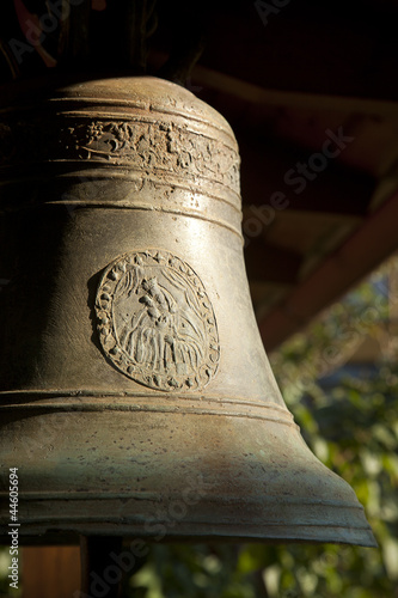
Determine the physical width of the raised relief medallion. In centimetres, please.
Roughly 8.5 centimetres
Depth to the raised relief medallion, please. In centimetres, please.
Roughly 99.9 centimetres
